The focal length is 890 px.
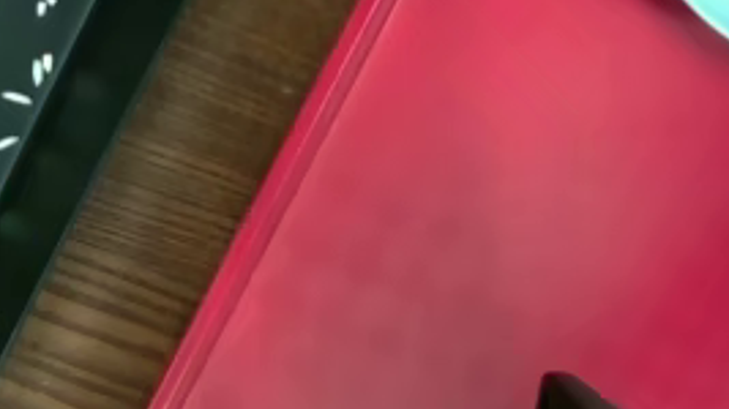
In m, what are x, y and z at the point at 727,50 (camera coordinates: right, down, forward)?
(0.105, -0.046, 0.270)

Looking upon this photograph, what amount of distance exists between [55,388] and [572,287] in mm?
154

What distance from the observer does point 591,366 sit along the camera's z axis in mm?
297

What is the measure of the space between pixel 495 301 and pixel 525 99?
0.06 metres

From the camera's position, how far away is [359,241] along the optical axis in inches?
9.80

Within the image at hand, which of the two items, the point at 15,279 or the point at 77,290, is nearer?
the point at 15,279

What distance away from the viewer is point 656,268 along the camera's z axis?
292 mm

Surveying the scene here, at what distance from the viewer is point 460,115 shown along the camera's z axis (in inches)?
9.67

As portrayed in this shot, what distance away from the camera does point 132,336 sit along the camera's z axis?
0.24 meters

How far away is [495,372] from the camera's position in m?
0.28

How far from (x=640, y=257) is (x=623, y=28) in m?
0.07

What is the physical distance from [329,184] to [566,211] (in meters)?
0.08

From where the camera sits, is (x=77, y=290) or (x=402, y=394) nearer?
(x=77, y=290)

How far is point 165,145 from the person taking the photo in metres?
0.22

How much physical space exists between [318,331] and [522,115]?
3.27 inches

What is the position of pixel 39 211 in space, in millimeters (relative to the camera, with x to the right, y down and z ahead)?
(-76, 2, 202)

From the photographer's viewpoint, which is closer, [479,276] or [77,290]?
[77,290]

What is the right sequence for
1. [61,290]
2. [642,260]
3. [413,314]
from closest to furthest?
[61,290]
[413,314]
[642,260]

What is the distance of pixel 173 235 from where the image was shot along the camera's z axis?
0.23 metres

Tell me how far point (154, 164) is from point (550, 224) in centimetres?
11.9

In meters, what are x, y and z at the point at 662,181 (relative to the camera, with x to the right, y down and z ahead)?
(0.088, -0.008, 0.280)

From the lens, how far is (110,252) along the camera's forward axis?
22.6 centimetres

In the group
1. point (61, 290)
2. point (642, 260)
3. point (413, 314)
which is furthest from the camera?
point (642, 260)
